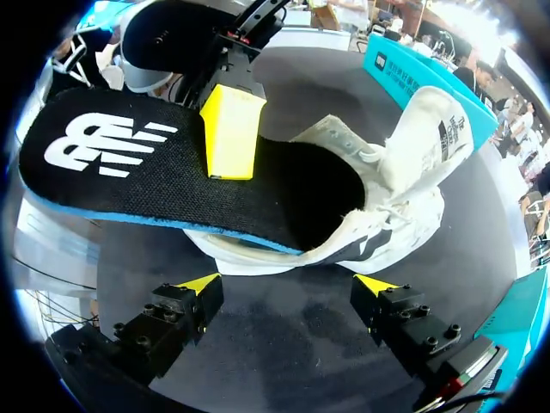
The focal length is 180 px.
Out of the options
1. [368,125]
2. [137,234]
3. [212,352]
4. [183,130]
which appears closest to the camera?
[183,130]

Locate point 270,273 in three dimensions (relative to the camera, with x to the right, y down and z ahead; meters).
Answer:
(-0.018, 0.064, 0.181)

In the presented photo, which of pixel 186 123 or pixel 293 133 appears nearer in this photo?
pixel 186 123

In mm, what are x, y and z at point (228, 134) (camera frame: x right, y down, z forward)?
(-24, -32, 67)

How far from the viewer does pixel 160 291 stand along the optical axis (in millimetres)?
63

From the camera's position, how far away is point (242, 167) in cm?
7.4

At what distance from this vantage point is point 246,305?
0.171 meters

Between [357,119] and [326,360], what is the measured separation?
376mm

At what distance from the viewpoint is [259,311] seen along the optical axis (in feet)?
0.552

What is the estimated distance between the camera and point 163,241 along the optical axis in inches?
7.74

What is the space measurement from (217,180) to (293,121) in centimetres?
25.6

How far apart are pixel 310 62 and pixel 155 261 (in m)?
0.626

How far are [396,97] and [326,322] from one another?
490 millimetres

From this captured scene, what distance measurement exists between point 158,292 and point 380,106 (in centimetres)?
46.2

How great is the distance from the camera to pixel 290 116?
0.287 metres

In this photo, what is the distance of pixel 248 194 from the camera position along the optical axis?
0.257ft

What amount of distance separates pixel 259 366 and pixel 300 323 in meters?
0.069

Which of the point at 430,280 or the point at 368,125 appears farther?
the point at 368,125

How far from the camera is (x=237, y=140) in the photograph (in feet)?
0.229

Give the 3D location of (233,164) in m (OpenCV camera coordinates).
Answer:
(-0.023, -0.020, 0.071)

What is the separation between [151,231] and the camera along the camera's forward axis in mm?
201

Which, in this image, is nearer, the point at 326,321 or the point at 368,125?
the point at 326,321

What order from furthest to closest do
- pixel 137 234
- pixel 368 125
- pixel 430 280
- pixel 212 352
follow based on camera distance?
pixel 368 125
pixel 137 234
pixel 430 280
pixel 212 352
